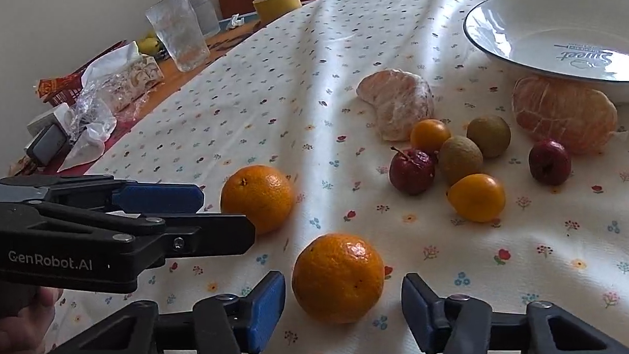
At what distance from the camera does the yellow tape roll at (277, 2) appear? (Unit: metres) Roughly 0.595 m.
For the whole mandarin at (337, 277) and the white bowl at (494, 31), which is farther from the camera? The white bowl is deeper.
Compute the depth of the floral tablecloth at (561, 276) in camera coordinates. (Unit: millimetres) About 146 mm from the camera.
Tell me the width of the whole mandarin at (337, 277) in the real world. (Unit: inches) 1.6 in
